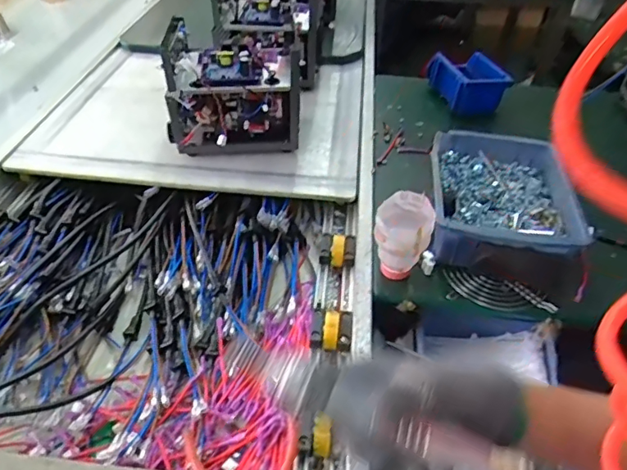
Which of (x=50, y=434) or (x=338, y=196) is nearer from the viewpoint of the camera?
(x=50, y=434)

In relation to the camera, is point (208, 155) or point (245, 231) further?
point (208, 155)

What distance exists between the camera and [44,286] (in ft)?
2.193

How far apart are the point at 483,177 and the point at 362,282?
0.875 ft

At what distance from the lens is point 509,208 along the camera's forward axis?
731mm

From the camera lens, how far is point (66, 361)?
64.7 cm

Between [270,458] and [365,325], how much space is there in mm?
183

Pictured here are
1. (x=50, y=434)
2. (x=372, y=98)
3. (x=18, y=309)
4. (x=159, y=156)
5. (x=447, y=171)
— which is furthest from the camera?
(x=372, y=98)

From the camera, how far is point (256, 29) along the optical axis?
927 millimetres

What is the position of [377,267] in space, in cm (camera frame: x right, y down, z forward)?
(8.4, 4.3, 67.3)

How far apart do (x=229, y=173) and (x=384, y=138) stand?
28.6cm

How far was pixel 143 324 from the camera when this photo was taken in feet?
2.250

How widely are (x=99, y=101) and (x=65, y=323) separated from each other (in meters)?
0.531

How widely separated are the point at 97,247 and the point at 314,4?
60.4 cm

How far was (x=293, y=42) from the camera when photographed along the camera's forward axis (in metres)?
0.863

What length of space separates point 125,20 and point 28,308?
0.925 meters

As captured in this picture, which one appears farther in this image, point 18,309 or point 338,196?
point 338,196

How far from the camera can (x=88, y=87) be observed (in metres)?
1.061

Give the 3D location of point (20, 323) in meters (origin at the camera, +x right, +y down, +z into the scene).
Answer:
(-0.379, 0.114, 0.638)

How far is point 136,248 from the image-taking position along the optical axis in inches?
31.63

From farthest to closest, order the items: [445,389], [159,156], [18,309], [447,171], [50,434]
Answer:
[159,156] > [447,171] > [18,309] > [50,434] > [445,389]

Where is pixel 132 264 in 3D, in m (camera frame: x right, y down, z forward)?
(-0.283, 0.046, 0.780)

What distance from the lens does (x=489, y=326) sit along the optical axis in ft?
2.221
